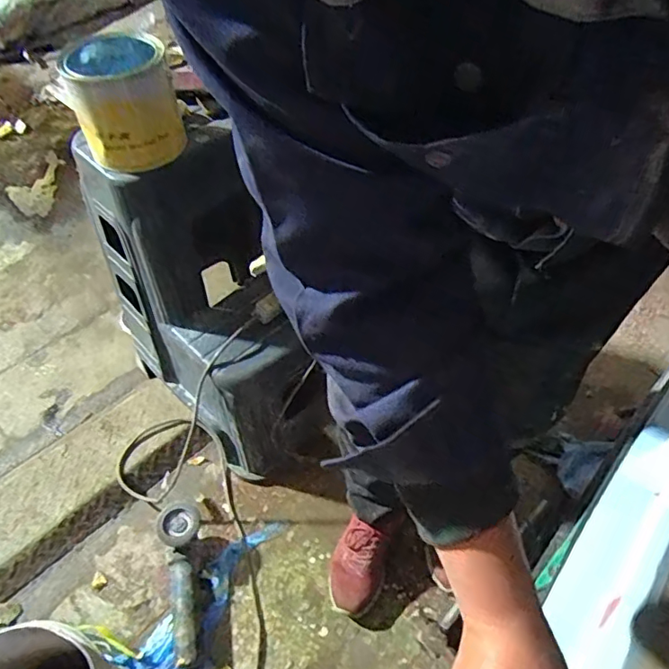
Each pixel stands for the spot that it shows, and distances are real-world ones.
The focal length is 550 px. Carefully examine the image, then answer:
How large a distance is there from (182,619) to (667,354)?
1336 mm

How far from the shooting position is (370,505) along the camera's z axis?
40.46 inches

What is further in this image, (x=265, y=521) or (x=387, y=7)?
(x=265, y=521)

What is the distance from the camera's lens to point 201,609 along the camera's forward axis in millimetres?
1064

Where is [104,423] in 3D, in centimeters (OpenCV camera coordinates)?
(-55.8, 21.5, 132.4)

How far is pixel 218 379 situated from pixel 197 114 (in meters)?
0.500

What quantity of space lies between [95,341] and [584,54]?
1.533 meters

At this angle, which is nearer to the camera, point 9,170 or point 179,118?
point 179,118

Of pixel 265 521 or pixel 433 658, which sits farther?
pixel 265 521

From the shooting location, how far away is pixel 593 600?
1.746ft

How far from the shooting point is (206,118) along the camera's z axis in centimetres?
104.3

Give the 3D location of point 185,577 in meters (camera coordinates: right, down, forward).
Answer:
(-0.292, 0.477, 1.070)

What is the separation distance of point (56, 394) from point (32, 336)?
22.7 cm

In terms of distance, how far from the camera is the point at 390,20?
0.241 meters

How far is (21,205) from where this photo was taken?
1.884m

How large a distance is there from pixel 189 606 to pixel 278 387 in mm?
451

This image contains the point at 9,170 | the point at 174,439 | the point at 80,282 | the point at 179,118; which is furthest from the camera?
the point at 9,170

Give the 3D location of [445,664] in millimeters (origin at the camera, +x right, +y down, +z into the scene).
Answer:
(207, 616, 1018)

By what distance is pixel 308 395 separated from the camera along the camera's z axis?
116.3 cm

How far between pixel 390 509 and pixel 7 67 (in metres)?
2.495

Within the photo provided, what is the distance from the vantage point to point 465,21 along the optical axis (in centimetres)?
25.4

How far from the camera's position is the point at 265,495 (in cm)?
122.1

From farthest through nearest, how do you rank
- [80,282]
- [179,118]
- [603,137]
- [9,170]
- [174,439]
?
[9,170] → [80,282] → [174,439] → [179,118] → [603,137]
